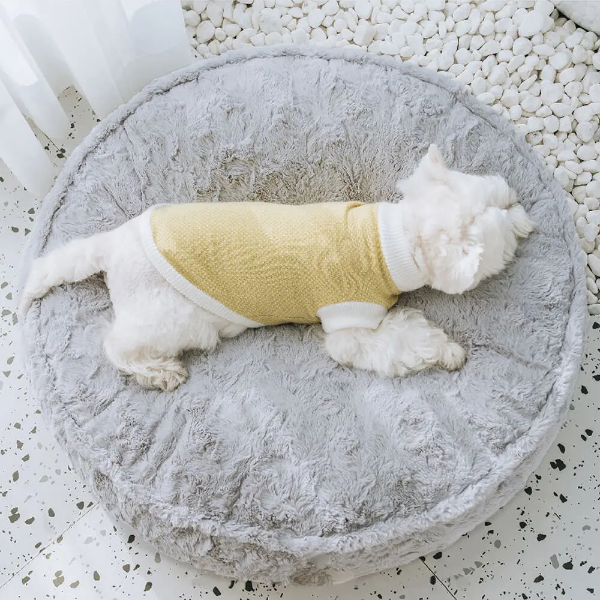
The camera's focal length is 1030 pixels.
The yellow knit sweater — how wide is it in reality?
=> Around 131 millimeters
Report the longest visible dimension of the yellow knit sweater.
=> Around 296 millimeters
What's the end-to-end length of the white dog?
=> Around 557 millimeters
